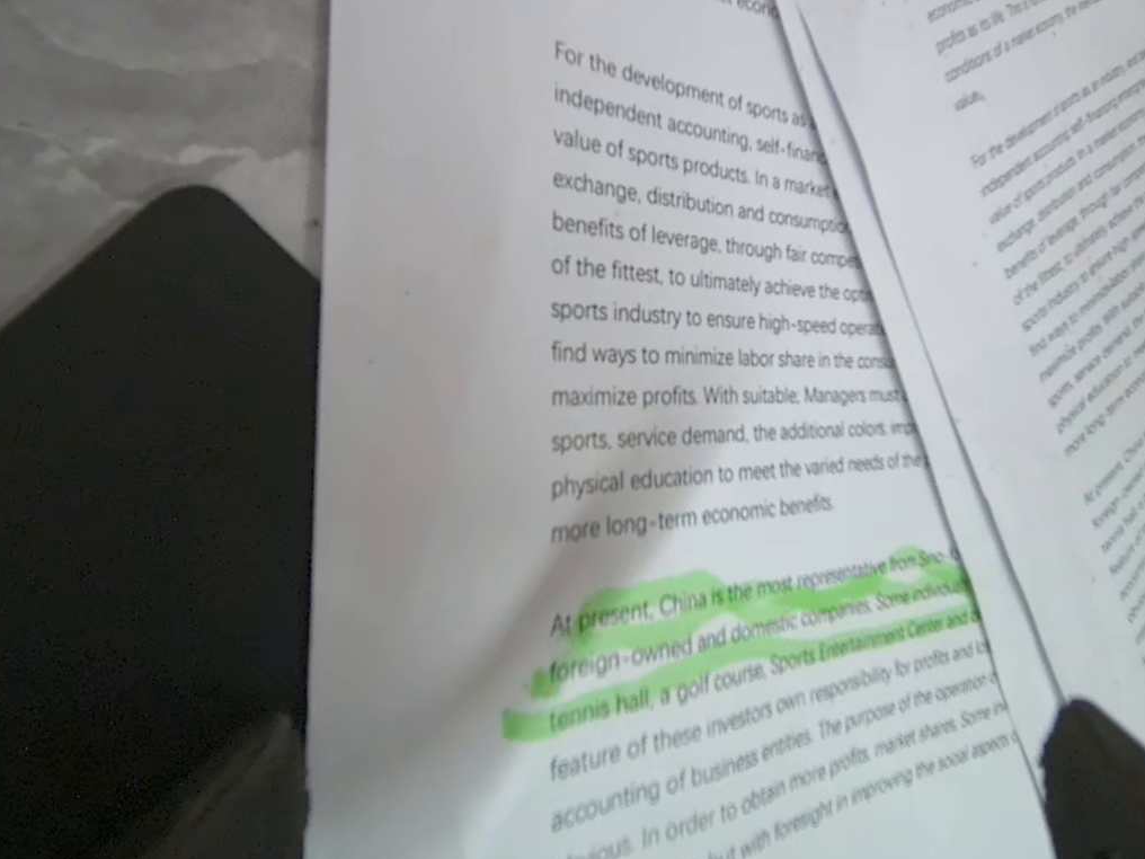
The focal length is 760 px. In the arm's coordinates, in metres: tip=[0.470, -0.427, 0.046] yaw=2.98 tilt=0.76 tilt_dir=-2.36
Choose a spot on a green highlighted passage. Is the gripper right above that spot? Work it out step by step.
Green highlighted passage: pixel (725, 638)
Where the gripper would land: (573, 687)
Offset right in the picture ≈ 0.029 m
Offset up in the picture ≈ 0.004 m
Picture right, in the arm's axes = (cos(yaw), sin(yaw)) = (cos(2.98), sin(2.98)) = (-0.987, 0.161)
Picture up, in the arm's axes = (-sin(yaw), cos(yaw)) = (-0.161, -0.987)
Move = offset right * picture right + offset up * picture up = 0.029 * (-0.987, 0.161) + 0.004 * (-0.161, -0.987) = (-0.029, 0.001) m
Target = tip + move = (0.470, -0.427) + (-0.029, 0.001) = (0.441, -0.426) m
Distance to move = sqrt((-0.029)^2 + 0.001^2) = 0.029 m
Lined up (within 0.02 m)? 0.029 >= 0.02, so no
